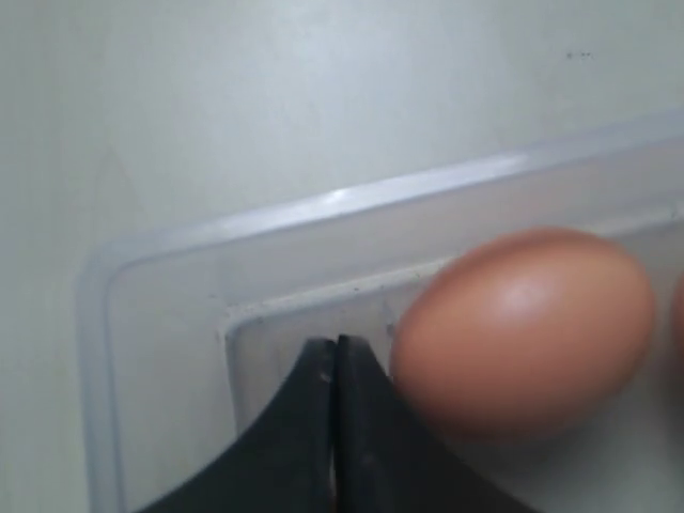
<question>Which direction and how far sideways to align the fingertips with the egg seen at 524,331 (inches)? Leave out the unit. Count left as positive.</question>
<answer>-1.4</answer>
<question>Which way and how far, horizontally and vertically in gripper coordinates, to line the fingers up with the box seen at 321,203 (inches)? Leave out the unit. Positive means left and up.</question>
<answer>[0.2, 1.0]</answer>
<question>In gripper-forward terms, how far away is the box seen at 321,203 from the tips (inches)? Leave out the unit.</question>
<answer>2.1</answer>
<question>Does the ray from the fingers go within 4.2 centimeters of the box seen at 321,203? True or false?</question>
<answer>True.</answer>
